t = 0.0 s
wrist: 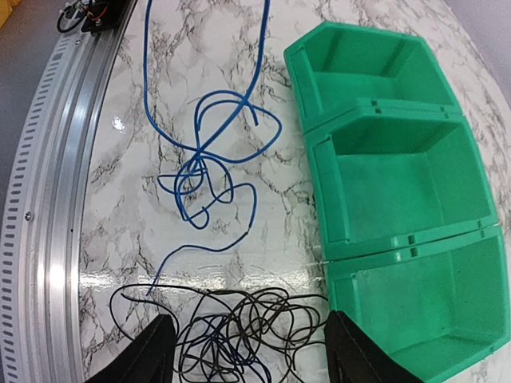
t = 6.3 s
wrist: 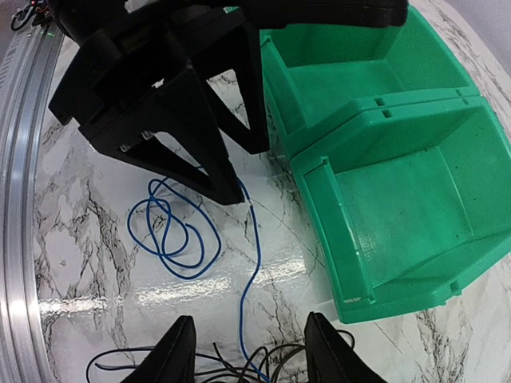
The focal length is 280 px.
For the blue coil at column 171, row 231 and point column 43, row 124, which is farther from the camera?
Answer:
point column 43, row 124
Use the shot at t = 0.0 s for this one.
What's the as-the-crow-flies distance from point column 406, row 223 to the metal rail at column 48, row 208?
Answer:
roughly 39.6 centimetres
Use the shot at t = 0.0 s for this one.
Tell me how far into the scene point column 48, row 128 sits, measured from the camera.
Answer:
roughly 28.5 centimetres
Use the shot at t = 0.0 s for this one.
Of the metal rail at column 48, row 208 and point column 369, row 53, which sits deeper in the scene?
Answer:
point column 369, row 53
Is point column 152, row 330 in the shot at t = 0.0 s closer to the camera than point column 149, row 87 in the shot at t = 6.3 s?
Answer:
yep
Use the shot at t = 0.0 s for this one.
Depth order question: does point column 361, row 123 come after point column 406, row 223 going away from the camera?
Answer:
nope
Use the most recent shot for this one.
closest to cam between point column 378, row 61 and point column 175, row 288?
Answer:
point column 175, row 288
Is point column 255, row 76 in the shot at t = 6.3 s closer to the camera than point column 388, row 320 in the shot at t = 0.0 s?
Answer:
yep
